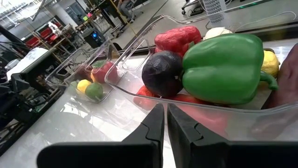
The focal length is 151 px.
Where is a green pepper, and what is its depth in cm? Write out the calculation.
Pixel: (223, 70)
Edge pixels: (225, 34), (231, 104)
Size in the image = sqrt((231 - 225)**2 + (104 - 34)**2) = 70 px
Real size ~ 7.4 cm
Distance = focal length * real size / size in the image = 151 * 7.4 / 70 = 16.0 cm
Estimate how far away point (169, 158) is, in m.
0.199
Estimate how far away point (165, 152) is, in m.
0.207
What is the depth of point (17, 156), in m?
0.428
